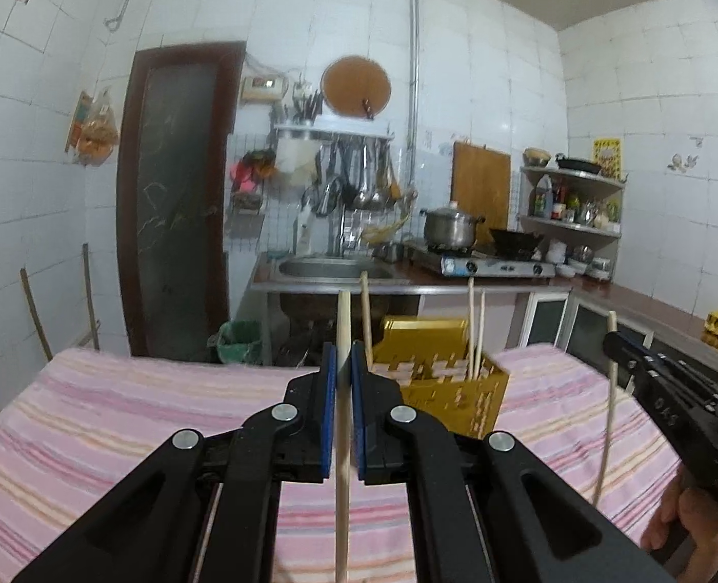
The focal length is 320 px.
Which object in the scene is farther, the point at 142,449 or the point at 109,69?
the point at 109,69

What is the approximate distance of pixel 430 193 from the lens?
164.0cm

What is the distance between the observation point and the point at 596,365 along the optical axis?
1242mm

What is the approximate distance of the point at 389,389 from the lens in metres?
0.09

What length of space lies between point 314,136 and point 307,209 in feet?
1.18

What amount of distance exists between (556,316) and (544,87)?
1647 millimetres

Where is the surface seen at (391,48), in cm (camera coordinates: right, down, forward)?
(20.1, -133.4, 137.3)

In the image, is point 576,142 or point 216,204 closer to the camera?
point 216,204

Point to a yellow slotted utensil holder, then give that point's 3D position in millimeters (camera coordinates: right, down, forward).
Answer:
[445, 383], at (84, 90, 292)

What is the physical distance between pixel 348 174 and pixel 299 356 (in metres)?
0.90

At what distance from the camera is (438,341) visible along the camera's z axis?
363 mm

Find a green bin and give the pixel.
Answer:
[240,339]

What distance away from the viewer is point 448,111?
5.096 ft

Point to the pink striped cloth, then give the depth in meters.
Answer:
[137,408], 0.337 meters

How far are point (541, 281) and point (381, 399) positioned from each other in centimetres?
158.8

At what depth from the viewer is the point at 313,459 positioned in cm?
6.6

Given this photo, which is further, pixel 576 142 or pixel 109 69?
pixel 576 142

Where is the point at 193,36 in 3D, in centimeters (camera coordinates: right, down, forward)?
(-86.2, -134.6, 109.1)

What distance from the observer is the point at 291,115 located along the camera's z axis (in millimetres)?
1339

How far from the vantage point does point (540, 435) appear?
367 mm
